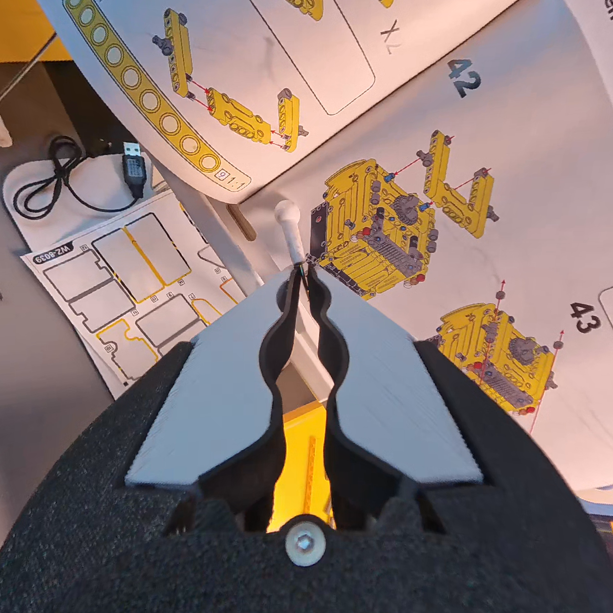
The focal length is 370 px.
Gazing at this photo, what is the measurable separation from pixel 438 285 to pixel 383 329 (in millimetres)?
59

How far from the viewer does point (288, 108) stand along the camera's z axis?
4.68 inches

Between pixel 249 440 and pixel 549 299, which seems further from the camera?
pixel 549 299

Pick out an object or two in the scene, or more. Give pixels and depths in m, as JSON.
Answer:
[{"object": "open instruction booklet", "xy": [535, 200], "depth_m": 0.128}]

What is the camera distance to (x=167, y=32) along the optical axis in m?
0.107

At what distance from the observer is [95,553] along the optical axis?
0.178ft

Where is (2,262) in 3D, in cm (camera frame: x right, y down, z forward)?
(-19.5, -2.8, 23.8)

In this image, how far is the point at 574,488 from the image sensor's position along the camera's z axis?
0.161 m

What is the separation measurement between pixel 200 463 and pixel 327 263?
0.347ft

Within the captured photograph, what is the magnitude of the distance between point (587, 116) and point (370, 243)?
0.080 m

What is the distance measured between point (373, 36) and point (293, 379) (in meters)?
0.298

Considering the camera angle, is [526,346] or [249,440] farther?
[526,346]

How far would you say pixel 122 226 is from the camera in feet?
0.911

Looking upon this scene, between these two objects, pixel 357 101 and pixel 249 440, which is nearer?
pixel 249 440

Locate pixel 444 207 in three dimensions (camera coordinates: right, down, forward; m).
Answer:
(0.052, -0.037, 0.137)

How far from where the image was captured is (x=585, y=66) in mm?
111

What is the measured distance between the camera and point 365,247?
0.150 metres

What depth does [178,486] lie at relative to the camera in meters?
0.063
